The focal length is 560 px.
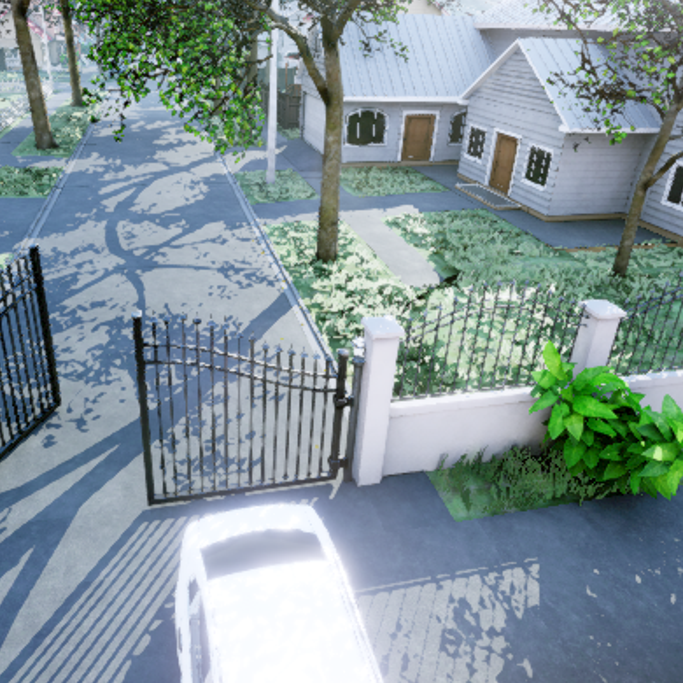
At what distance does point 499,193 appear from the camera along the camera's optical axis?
21.4m

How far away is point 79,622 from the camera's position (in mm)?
6326

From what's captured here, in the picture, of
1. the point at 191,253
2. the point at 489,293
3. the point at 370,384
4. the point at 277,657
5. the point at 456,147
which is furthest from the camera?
the point at 456,147

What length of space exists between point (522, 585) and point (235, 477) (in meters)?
3.91

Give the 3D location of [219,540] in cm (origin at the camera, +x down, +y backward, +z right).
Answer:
(204, -613, -131)

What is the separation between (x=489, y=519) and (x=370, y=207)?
1373cm

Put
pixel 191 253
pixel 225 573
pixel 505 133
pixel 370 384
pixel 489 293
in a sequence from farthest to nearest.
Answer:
pixel 505 133 > pixel 191 253 > pixel 489 293 > pixel 370 384 > pixel 225 573

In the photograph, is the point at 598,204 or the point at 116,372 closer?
the point at 116,372

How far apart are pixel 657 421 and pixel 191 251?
39.2 feet

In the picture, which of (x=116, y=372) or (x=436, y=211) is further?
(x=436, y=211)

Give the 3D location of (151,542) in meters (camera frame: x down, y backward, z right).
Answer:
(2.49, -7.29, -2.43)

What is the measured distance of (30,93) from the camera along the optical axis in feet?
77.4

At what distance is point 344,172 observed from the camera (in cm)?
2374

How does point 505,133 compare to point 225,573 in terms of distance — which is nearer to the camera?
point 225,573

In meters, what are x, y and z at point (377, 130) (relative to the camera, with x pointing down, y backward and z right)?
(-9.44, -24.14, 1.57)

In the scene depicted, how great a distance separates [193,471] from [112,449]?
1367 mm

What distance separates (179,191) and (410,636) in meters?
17.9

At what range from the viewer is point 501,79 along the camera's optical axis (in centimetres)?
2030

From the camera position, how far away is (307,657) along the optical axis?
15.8 ft

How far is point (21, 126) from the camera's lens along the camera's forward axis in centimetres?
2941

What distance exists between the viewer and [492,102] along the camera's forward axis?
68.9ft

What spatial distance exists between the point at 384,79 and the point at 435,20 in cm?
482

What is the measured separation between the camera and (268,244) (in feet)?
53.7
